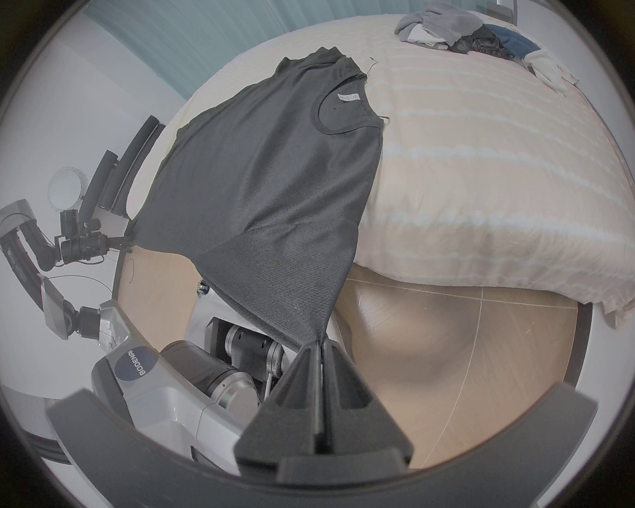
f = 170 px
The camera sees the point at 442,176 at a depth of 0.136 metres.
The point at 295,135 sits 0.199 metres from the camera.
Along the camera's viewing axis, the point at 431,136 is 0.147 metres out.
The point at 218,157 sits 0.258 metres from the camera.
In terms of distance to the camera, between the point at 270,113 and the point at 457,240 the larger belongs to the point at 270,113.
